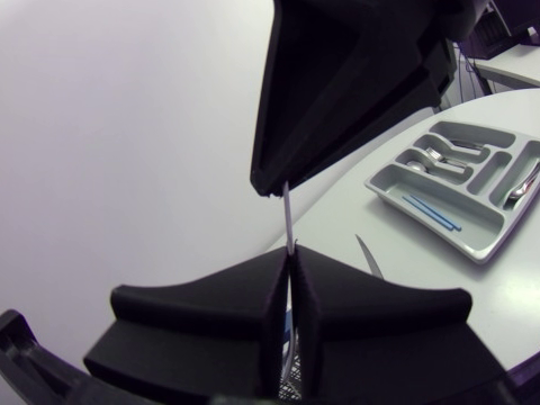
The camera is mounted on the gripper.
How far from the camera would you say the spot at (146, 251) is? roughly 65.4 cm
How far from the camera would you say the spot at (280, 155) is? roughly 8.6 cm
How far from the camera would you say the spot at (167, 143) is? roughly 64.5 cm
